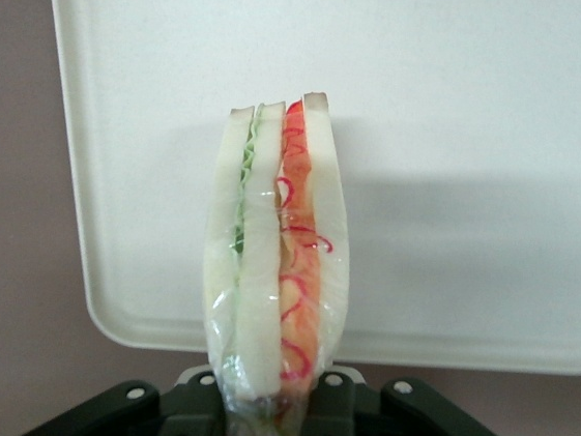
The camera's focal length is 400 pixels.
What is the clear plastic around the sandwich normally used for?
Keeping food fresh and clean
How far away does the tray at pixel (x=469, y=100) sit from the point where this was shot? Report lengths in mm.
238 mm
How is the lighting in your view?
The lighting is soft and somewhat dim, with a faint shadow on the pale surface to the right.
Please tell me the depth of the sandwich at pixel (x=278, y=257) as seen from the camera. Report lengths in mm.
122 mm
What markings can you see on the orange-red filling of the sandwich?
It has thin, curly pinkish-red strands across it.
